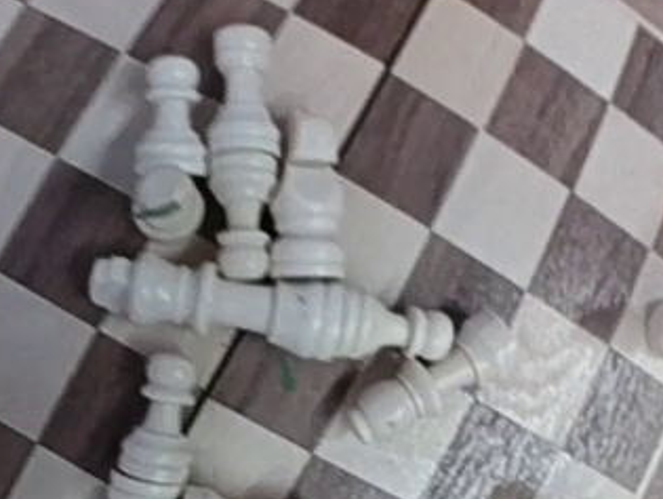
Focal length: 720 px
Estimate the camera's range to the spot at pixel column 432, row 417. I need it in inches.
7in

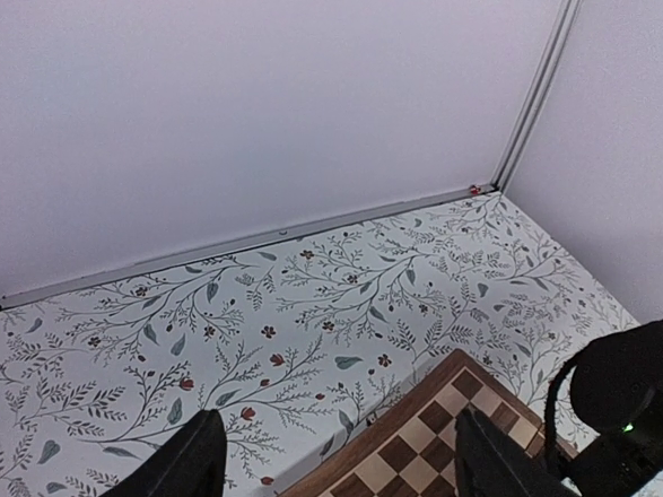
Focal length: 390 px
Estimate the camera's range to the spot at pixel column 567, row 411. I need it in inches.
16in

